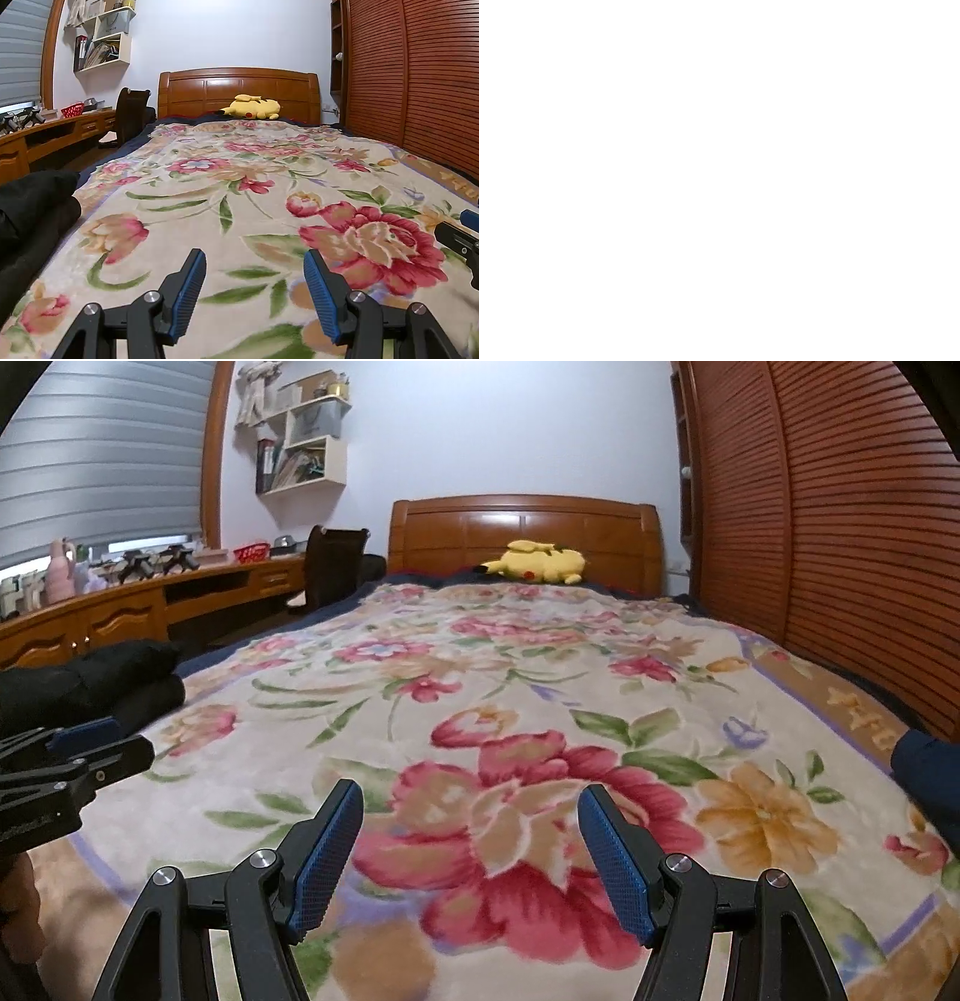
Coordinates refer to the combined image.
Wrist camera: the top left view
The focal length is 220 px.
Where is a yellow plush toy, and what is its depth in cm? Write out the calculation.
Pixel: (254, 108)
Endpoints: (229, 104), (280, 111)
Span in the image = sqrt((280 - 229)^2 + (111 - 104)^2) = 51 px
True span ≈ 40.6 cm
Depth = focal length * true span / span in the image = 220 * 40.6 / 51 = 175.1 cm
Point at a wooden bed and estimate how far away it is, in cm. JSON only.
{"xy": [238, 89], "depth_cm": 176.3}
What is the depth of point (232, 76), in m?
1.738
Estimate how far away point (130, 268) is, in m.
0.255
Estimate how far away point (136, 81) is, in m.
1.654
